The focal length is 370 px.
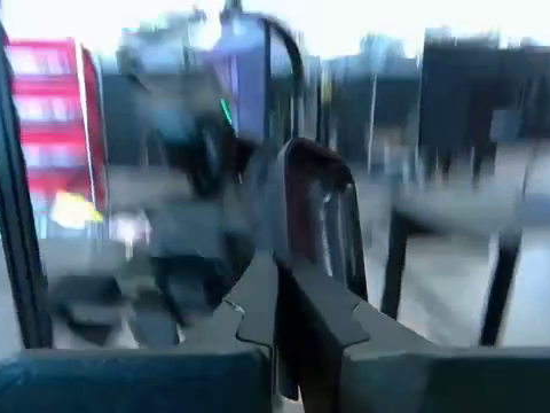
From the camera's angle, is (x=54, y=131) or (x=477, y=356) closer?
(x=477, y=356)

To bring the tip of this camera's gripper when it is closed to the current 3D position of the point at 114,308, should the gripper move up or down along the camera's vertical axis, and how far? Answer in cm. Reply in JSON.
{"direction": "down", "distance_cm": 5.1}

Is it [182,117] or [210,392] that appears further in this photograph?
[182,117]

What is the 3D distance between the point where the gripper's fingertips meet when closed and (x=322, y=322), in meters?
0.04

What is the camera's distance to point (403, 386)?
4.4 centimetres

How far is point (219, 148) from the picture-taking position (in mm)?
267

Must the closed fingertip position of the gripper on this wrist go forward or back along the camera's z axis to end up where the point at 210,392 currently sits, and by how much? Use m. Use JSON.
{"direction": "back", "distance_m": 0.075}

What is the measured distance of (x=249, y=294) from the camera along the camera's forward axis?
0.252 feet

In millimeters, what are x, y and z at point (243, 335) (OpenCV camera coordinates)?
(-5, 21, 60)

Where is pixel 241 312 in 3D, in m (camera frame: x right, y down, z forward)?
(-0.006, 0.020, 0.068)

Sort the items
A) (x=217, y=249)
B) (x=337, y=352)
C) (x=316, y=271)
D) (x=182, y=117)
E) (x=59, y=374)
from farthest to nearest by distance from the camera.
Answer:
(x=182, y=117)
(x=217, y=249)
(x=316, y=271)
(x=337, y=352)
(x=59, y=374)

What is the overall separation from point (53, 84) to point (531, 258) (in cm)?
280.5

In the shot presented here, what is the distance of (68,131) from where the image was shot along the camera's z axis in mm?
2145

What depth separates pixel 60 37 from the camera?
210.0 centimetres

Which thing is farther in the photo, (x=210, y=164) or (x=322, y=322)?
(x=210, y=164)

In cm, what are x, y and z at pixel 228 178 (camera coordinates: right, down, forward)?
(-3.5, -2.1, 27.8)

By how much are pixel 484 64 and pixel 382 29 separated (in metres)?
0.66

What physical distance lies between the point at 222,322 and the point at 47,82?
256.7cm

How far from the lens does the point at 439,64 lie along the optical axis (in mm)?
2345

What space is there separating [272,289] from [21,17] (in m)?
2.73

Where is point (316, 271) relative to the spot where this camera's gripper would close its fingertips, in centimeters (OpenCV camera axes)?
(0.8, -0.3, -1.8)

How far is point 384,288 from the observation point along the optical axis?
1367 millimetres

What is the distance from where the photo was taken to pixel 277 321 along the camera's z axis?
0.08 m

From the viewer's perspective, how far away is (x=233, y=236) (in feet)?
0.79

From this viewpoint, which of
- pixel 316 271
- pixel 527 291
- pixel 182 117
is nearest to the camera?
pixel 316 271

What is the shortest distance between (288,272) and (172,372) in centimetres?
6.0

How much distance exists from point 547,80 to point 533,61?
0.15m
